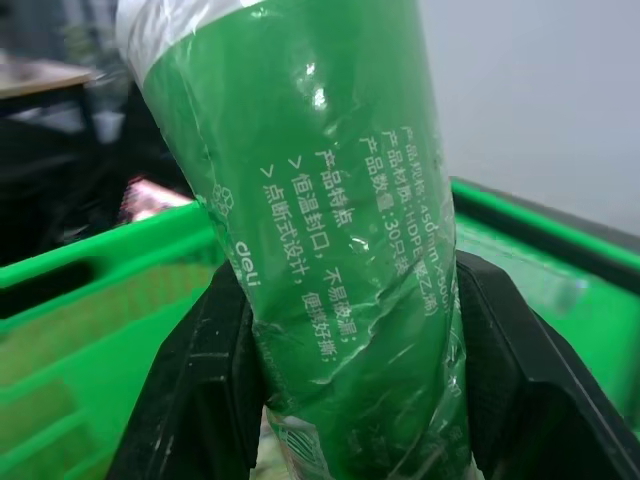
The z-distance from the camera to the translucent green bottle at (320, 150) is 2.2 inches.
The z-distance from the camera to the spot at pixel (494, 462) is 2.4 inches.
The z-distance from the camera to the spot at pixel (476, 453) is 2.6 inches.
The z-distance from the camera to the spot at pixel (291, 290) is 2.4 inches.
